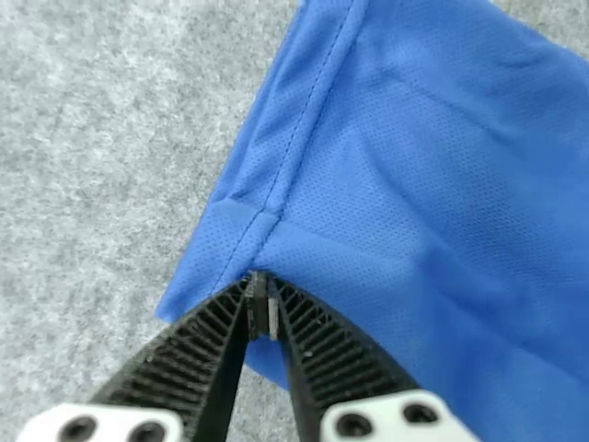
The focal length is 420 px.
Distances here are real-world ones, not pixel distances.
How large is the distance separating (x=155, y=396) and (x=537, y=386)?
123 mm

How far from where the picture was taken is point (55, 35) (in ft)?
0.46

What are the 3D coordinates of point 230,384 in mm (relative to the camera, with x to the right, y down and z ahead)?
(-13, 40, 101)

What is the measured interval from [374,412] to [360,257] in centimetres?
6.2

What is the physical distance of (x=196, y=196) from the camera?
0.14m

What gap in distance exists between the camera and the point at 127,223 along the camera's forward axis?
142 millimetres

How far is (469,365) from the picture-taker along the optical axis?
136 mm

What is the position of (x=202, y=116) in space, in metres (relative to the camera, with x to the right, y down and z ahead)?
(-0.027, -0.033, 0.141)

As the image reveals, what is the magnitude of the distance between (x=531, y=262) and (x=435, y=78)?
6.7 centimetres

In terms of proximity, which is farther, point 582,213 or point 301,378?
point 582,213

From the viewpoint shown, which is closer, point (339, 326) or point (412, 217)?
point (339, 326)

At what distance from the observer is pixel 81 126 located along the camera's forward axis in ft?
0.46

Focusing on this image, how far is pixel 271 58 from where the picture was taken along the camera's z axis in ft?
0.46

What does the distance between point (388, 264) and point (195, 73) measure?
0.09 m

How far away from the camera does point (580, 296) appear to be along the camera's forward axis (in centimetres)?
13.6

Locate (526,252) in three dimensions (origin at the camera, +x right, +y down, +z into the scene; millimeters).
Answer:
(78, 12, 136)

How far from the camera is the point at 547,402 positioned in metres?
0.14

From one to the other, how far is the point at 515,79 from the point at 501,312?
7.5 cm

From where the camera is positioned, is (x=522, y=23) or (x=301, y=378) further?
(x=522, y=23)

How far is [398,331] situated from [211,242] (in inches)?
2.55

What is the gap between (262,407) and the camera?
0.14 m
